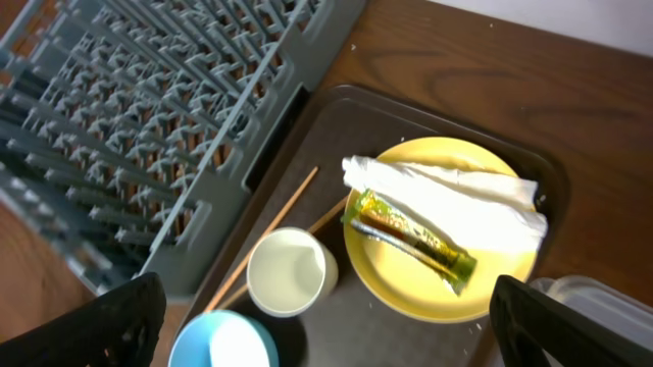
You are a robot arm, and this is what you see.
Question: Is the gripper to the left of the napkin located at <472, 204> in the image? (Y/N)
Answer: Y

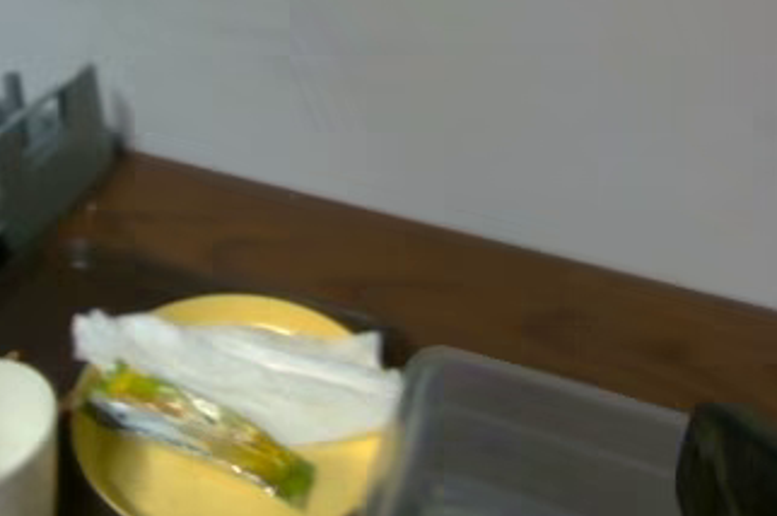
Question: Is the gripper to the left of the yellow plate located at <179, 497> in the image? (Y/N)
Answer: N

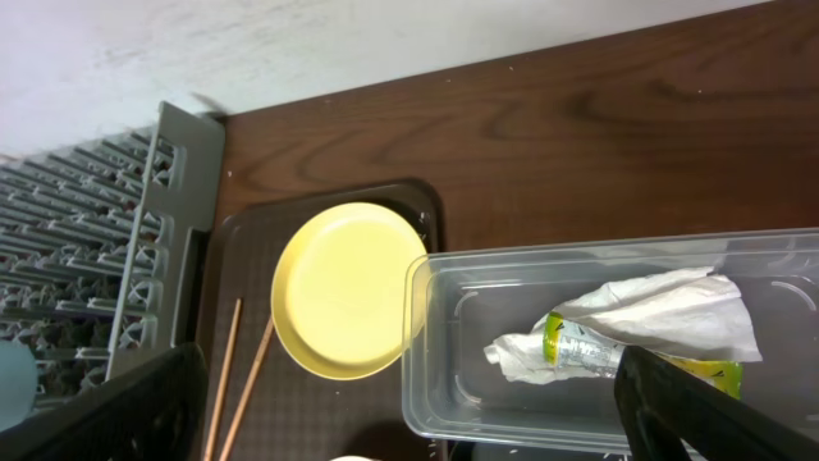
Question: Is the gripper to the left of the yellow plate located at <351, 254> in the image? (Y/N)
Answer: N

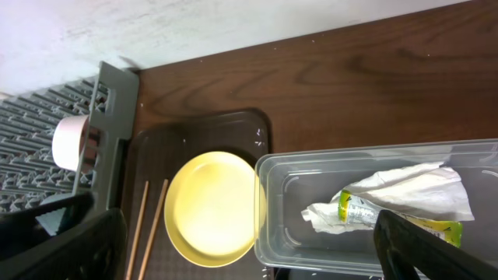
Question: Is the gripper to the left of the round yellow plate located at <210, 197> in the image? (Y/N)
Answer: N

